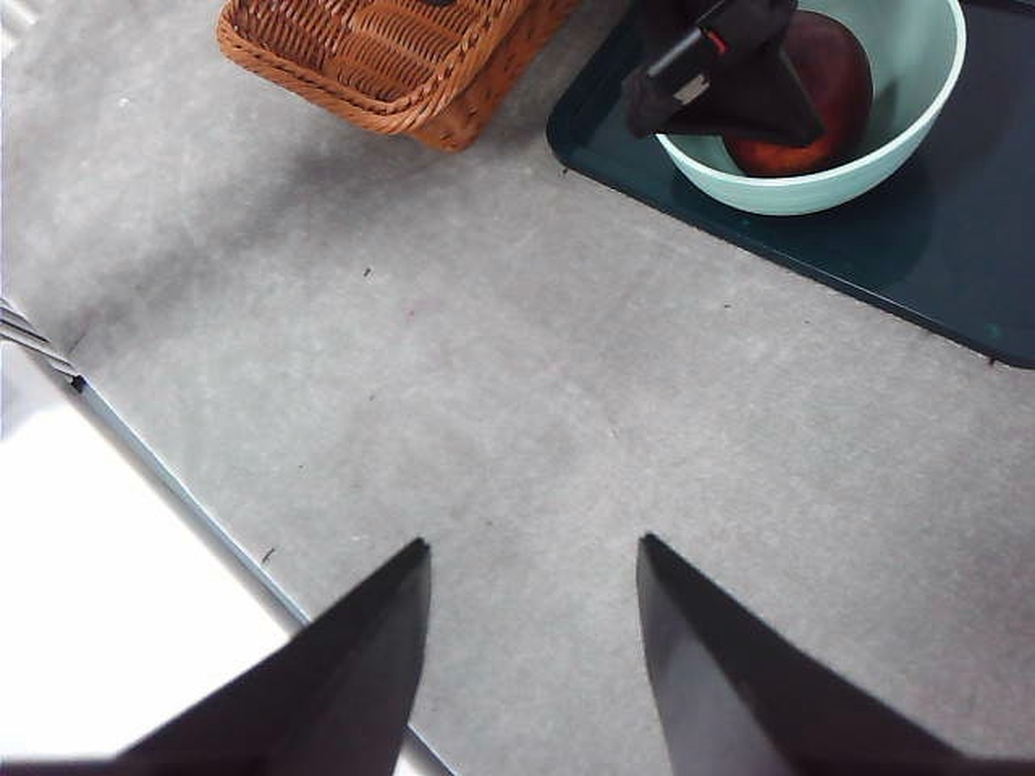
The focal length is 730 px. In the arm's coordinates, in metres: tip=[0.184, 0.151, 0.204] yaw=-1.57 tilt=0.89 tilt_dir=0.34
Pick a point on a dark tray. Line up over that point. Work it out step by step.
Dark tray: pixel (935, 246)
Going straight down, the gripper lands at: (712, 663)
Error right in the image ~ 0.107 m
Error up in the image ~ 0.156 m
Image right, in the arm's axes = (cos(yaw), sin(yaw)) = (cos(-1.57), sin(-1.57)) = (0.001, -1.000)
Image up, in the arm's axes = (-sin(yaw), cos(yaw)) = (1.000, 0.001)
Move = error right * image right + error up * image up = 0.107 * (0.001, -1.000) + 0.156 * (1.000, 0.001) = (0.156, -0.107) m
Target = tip + move = (0.184, 0.151) + (0.156, -0.107) = (0.340, 0.044) m
Length of the move = sqrt(0.156**2 + (-0.107)**2) = 0.189 m
Lined up already (within 0.02 m)? 0.189 >= 0.02, so no
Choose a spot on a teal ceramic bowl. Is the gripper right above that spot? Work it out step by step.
Teal ceramic bowl: pixel (914, 39)
Going straight down, the gripper lands at: (712, 663)
Error right in the image ~ 0.111 m
Error up in the image ~ 0.228 m
Image right, in the arm's axes = (cos(yaw), sin(yaw)) = (cos(-1.57), sin(-1.57)) = (0.001, -1.000)
Image up, in the arm's axes = (-sin(yaw), cos(yaw)) = (1.000, 0.001)
Move = error right * image right + error up * image up = 0.111 * (0.001, -1.000) + 0.228 * (1.000, 0.001) = (0.228, -0.111) m
Target = tip + move = (0.184, 0.151) + (0.228, -0.111) = (0.412, 0.040) m
Length of the move = sqrt(0.228**2 + (-0.111)**2) = 0.254 m
Lined up (within 0.02 m)? 0.254 >= 0.02, so no
